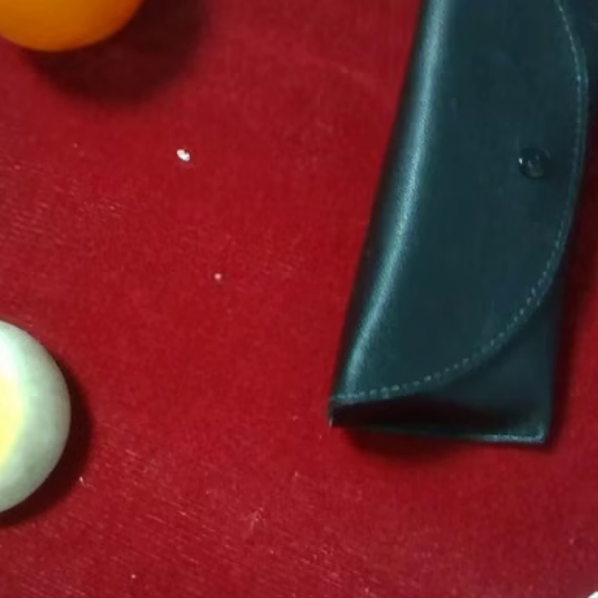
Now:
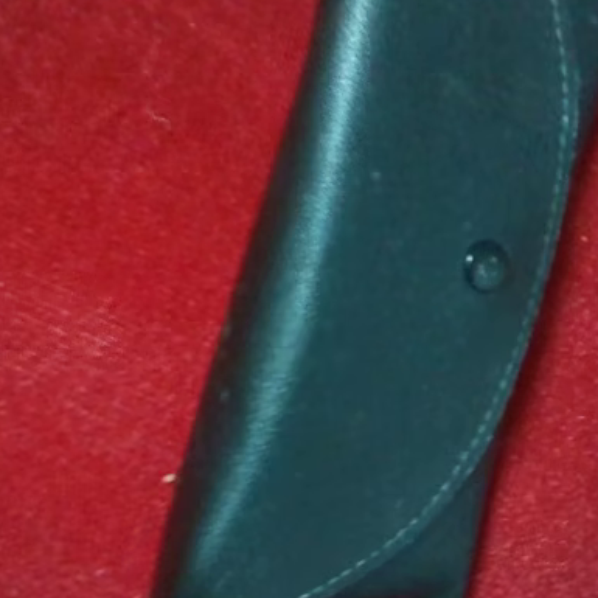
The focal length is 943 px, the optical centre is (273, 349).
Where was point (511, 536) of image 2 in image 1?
[588, 379]
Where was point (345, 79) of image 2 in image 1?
[433, 58]
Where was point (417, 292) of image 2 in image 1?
[489, 180]
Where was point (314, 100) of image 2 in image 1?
[415, 74]
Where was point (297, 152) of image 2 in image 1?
[407, 106]
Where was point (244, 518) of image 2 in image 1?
[384, 323]
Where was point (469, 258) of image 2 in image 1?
[521, 159]
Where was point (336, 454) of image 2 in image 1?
[442, 282]
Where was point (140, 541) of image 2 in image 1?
[321, 396]
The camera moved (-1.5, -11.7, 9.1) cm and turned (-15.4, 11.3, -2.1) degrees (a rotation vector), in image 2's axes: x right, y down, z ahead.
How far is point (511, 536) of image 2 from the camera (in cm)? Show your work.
In image 1: (588, 379)
Lens distortion: small
Without the rotation = (588, 379) rotated by (15.4, -11.3, 2.1) degrees = (399, 133)
Disparity in y = 133 - 536 = -403 px
Pixels from centre = 133 - 349 = -216 px
Depth = (focal length * move down - pixels from centre * move ahead) / disparity = (943 * (-11.7) - (-216) * 9.1) / (-403) = (-11033.1 - (-1965.6)) / (-403) = -9067.5 / (-403) = 22.5 cm
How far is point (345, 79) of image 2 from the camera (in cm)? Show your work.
In image 1: (433, 58)
Lens distortion: small
Without the rotation = (433, 58) rotated by (15.4, -11.3, 2.1) degrees = (270, -242)
Disparity in y = -242 - 79 = -321 px
Pixels from centre = -242 - 349 = -591 px
Depth = (focal length * move down - pixels from centre * move ahead) / disparity = (943 * (-11.7) - (-591) * 9.1) / (-321) = (-11033.1 - (-5378.1)) / (-321) = -5655 / (-321) = 17.6 cm
